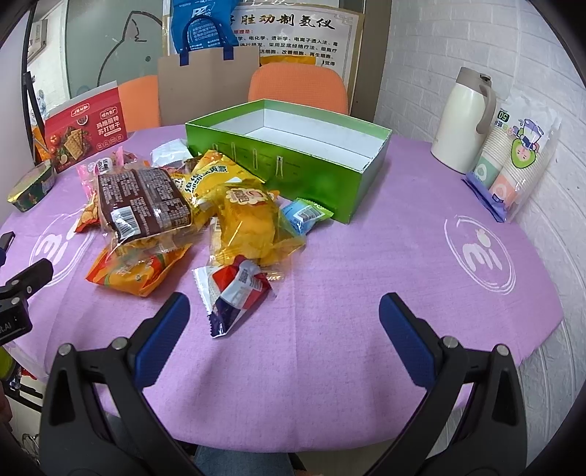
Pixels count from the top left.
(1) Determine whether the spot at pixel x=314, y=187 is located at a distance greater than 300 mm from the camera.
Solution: No.
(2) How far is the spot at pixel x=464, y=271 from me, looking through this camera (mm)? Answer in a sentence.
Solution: The spot at pixel x=464, y=271 is at a depth of 199 mm.
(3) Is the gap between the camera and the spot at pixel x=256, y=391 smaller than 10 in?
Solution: Yes.
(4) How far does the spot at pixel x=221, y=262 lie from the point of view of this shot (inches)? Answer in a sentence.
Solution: Seen from the camera, the spot at pixel x=221, y=262 lies at a depth of 5.8 in.
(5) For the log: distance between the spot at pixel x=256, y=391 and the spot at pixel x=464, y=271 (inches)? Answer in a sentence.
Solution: The real-world distance between the spot at pixel x=256, y=391 and the spot at pixel x=464, y=271 is approximately 10.0 in.
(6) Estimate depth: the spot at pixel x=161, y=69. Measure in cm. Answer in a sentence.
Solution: Looking through the camera, the spot at pixel x=161, y=69 is about 62.0 cm away.
